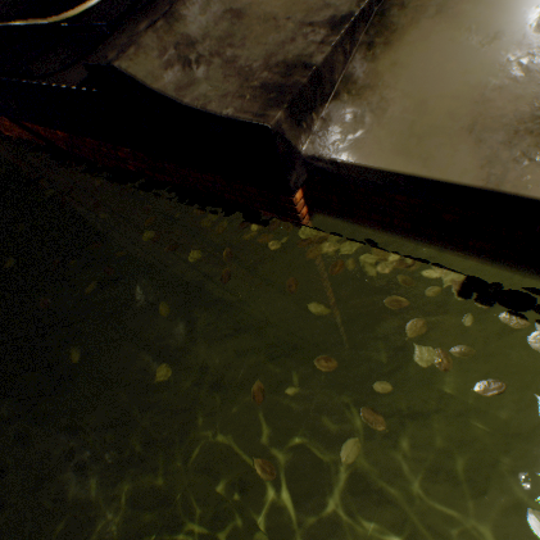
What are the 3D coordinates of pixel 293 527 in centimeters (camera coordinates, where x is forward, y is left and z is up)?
(575, -26, -336)

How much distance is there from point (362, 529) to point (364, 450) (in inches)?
34.7

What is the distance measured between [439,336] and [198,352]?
4193 millimetres

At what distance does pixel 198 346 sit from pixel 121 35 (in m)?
5.25

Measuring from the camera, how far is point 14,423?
8060 millimetres

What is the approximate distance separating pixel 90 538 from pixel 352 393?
15.5 feet

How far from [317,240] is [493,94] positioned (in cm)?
148

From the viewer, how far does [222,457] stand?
21.1 feet

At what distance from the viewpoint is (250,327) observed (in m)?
6.67

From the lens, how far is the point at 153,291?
7884 mm

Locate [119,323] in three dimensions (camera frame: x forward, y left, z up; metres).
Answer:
(8.11, 3.04, -1.06)

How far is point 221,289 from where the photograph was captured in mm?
6538

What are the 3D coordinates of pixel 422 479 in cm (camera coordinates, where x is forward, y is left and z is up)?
(538, -180, -249)

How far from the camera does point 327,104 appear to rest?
9.52ft

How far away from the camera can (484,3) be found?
8.84 ft

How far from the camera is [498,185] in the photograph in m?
2.27

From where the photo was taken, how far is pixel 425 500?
5307 mm

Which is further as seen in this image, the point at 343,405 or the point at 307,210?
the point at 343,405

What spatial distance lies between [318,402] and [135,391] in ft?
11.1

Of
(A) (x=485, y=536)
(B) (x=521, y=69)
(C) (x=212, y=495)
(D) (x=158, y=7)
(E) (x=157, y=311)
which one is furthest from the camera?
(E) (x=157, y=311)

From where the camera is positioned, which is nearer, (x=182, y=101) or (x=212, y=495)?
(x=182, y=101)

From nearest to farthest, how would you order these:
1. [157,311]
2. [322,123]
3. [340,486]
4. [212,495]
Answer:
1. [322,123]
2. [340,486]
3. [212,495]
4. [157,311]
